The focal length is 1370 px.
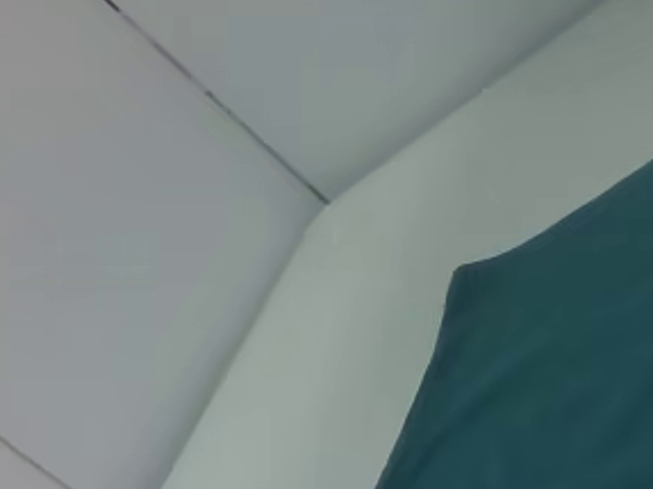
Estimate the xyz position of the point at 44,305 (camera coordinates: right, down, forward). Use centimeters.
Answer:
(-21.8, 4.9, 110.4)

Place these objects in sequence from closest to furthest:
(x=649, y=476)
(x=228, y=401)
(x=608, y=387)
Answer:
(x=649, y=476)
(x=608, y=387)
(x=228, y=401)

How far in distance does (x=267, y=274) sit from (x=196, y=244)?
0.073m

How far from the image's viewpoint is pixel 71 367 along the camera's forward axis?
110.1 cm

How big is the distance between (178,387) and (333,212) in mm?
221

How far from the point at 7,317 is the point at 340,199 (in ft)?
1.094

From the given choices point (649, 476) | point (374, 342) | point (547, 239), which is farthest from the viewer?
point (374, 342)

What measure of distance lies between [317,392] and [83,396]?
239mm

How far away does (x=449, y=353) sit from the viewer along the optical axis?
79.6cm

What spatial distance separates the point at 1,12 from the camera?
1166 millimetres

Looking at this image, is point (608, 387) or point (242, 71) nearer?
point (608, 387)

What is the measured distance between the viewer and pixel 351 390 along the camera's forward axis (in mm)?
894

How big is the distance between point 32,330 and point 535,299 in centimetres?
47.9

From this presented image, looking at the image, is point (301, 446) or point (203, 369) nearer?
point (301, 446)

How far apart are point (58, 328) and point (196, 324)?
0.415ft

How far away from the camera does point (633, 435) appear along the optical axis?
0.571 meters

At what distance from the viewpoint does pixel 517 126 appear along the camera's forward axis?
1.000 meters

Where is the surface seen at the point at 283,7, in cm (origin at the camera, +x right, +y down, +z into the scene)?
(-3.4, -19.3, 115.9)

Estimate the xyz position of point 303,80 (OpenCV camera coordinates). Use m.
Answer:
(-0.019, -0.140, 1.205)

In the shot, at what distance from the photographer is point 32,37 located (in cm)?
117.7

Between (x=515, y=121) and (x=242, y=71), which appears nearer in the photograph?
(x=515, y=121)

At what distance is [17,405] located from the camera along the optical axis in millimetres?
1061

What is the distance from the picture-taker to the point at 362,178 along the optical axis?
1260mm
